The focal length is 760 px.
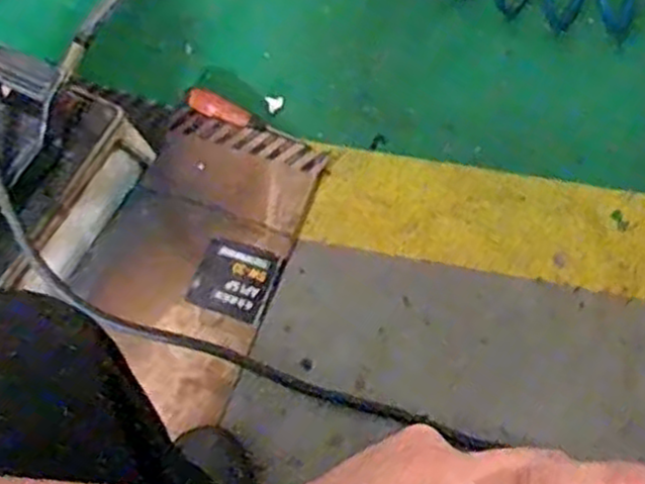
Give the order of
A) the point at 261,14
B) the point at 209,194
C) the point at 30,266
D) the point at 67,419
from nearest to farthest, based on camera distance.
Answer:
the point at 67,419, the point at 30,266, the point at 209,194, the point at 261,14

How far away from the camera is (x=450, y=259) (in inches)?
34.65

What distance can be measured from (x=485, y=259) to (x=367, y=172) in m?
0.18

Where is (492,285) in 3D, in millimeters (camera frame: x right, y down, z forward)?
(198, 50, 863)

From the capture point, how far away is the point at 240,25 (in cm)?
104.9

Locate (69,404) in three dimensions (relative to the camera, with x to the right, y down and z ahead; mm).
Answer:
(-138, 90, 439)

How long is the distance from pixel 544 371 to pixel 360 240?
26.4 cm

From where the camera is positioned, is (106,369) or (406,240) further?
(406,240)

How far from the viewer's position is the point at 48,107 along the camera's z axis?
817 millimetres

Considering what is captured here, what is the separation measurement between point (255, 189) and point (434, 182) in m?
0.22

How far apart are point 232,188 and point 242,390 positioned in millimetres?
243

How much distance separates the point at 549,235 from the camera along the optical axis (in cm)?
87.6

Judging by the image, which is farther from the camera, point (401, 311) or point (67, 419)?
point (401, 311)

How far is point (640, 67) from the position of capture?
0.93 metres

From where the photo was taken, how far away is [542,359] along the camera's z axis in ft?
2.72

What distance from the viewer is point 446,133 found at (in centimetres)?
95.4

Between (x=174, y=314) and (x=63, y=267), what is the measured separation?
13.4 centimetres

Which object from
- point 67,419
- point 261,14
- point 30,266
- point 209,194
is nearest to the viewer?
point 67,419

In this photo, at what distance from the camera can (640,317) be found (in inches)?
32.35

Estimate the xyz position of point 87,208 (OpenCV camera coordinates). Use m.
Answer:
(-0.258, -0.036, 0.890)

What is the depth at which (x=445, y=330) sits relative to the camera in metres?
0.85

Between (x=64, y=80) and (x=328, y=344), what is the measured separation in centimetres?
39.2
